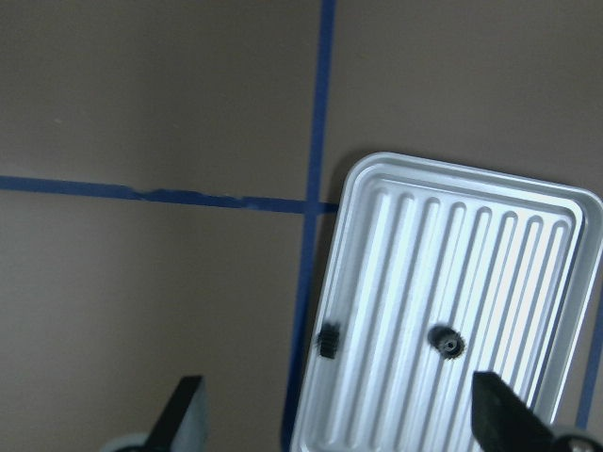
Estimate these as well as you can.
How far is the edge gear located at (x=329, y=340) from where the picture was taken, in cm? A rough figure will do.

32 centimeters

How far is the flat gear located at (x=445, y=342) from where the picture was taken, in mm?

332 millimeters

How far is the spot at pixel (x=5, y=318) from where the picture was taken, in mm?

333 millimeters

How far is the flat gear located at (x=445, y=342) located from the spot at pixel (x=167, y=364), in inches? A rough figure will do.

8 inches

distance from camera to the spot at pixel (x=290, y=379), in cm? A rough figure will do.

35 centimeters

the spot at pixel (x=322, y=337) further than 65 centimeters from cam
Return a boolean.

false

